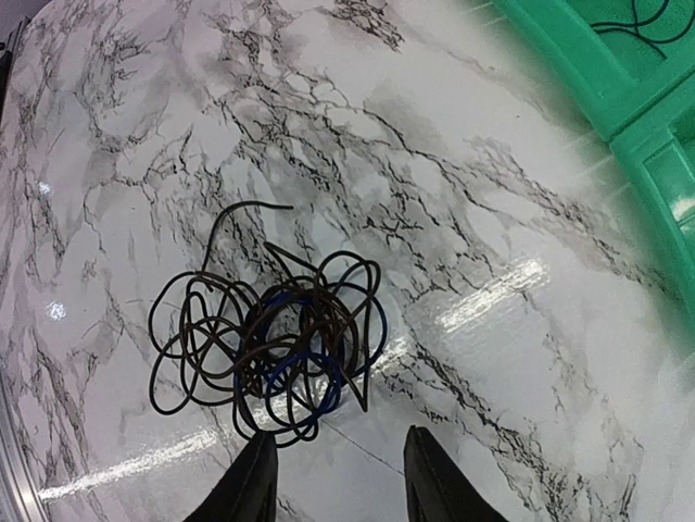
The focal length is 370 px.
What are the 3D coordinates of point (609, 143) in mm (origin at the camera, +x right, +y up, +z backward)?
(116, 49, -126)

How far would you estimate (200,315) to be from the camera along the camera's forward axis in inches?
7.14

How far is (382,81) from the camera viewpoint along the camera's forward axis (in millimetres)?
189

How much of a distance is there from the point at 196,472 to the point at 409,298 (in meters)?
0.140

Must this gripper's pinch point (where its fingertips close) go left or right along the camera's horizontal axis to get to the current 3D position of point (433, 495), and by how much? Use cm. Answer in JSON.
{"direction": "right", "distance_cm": 2.0}

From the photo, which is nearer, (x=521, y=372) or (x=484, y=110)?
(x=521, y=372)

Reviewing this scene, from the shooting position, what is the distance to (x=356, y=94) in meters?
0.190

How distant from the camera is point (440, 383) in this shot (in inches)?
5.85

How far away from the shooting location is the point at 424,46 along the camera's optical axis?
0.189 meters

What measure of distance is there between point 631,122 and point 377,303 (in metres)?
0.136

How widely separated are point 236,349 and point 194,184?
0.097m

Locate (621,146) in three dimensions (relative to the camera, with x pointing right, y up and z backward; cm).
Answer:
(11.7, 4.6, -11.9)

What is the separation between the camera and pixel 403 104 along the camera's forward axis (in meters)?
0.182

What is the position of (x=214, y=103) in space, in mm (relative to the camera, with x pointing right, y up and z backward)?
(-78, 97, -213)

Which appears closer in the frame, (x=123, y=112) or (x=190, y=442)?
(x=190, y=442)

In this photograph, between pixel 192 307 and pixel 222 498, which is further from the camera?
pixel 192 307

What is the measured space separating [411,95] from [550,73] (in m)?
0.082

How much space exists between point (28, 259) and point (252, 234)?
0.213m

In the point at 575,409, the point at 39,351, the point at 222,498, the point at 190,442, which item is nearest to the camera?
the point at 222,498

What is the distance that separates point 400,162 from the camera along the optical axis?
17.5 centimetres

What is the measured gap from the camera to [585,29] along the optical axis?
0.120 m

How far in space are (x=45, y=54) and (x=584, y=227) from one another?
1.872 ft

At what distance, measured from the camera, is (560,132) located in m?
0.160

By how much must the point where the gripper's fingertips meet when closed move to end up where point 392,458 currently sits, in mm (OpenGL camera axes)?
(22, -35, -52)

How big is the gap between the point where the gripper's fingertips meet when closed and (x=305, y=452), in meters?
0.073

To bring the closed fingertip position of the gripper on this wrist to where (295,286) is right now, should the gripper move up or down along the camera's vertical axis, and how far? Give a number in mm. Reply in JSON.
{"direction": "up", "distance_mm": 39}

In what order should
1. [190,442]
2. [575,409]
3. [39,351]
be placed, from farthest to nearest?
[39,351]
[190,442]
[575,409]
